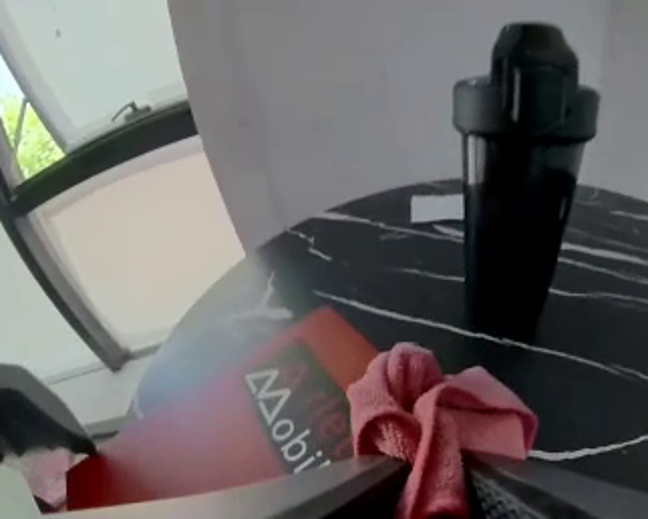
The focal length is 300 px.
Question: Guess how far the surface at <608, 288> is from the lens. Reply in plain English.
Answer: I'd estimate 21.0 cm.

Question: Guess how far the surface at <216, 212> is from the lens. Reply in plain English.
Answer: Depth: 112.0 cm.

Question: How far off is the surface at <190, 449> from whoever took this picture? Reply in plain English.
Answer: Roughly 17.6 cm from the viewpoint.

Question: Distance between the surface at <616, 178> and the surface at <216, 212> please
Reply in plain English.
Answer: It's about 128.6 cm.

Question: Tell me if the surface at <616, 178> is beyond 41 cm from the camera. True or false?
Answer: True

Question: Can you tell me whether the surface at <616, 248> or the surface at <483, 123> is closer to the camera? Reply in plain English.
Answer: The surface at <483, 123> is nearer the lens.

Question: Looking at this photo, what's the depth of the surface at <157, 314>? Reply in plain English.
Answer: The camera is 134.8 cm from the surface at <157, 314>.

